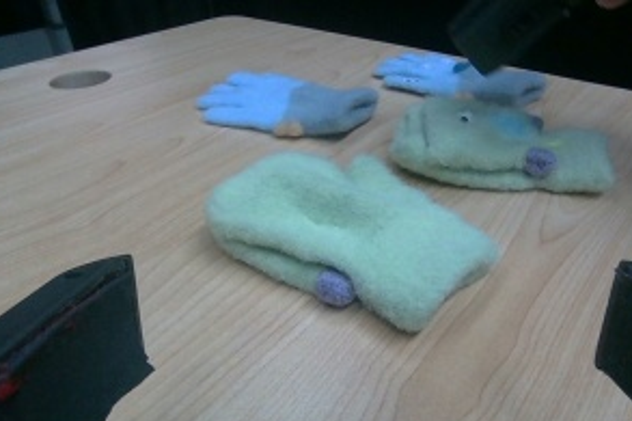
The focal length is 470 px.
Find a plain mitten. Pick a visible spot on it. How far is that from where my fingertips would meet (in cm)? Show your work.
Where the fingertips would meet: at (365, 290), depth: about 11.4 cm
Plain mitten: at (354, 232), depth: about 18.8 cm
Ahead = object depth - fingertip depth = 18.8 - 11.4 = 7.4 cm
Right of the fingertips: about 0.2 cm
Down from the fingertips: about -1.8 cm
Distance = sqrt(ahead^2 + right^2 + down^2) = sqrt(7.4^2 + 0.2^2 + (-1.8)^2) = 7.6 cm
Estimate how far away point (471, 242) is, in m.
0.183
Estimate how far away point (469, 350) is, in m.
0.165
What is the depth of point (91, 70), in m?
0.420
